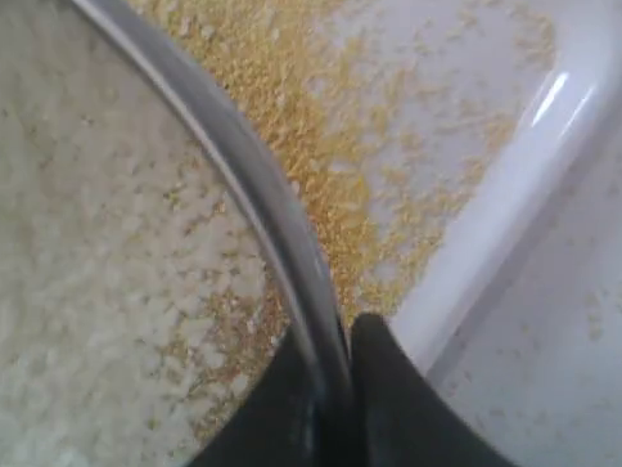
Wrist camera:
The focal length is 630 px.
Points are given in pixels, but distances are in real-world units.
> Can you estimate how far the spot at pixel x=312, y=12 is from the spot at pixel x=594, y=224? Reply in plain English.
About 0.102 m apart.
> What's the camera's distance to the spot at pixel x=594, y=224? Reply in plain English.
0.179 m.
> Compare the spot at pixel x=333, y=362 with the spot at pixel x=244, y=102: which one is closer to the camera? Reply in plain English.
The spot at pixel x=333, y=362.
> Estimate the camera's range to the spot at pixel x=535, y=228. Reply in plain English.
That's 0.182 m.
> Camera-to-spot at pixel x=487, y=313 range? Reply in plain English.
I'd estimate 0.193 m.
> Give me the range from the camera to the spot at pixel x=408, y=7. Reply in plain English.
It's 0.178 m away.
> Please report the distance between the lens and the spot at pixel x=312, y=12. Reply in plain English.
The depth is 0.184 m.
